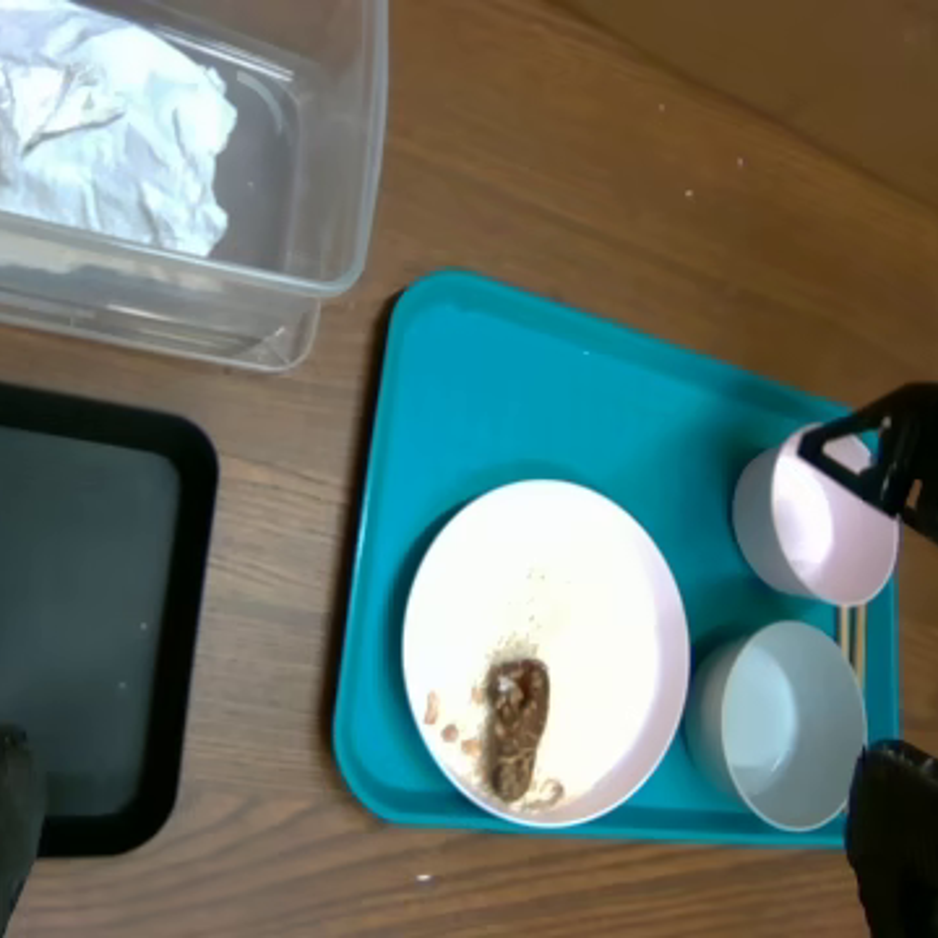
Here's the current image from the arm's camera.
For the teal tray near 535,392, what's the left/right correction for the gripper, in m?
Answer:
right: 0.053 meters
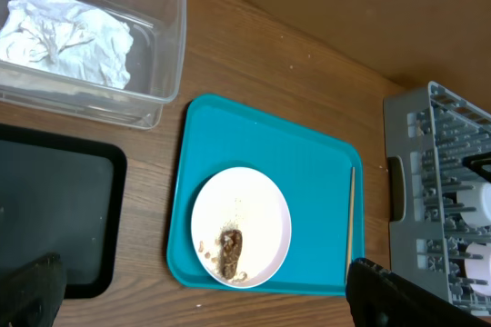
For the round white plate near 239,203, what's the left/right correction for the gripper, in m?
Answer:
right: 0.052 meters
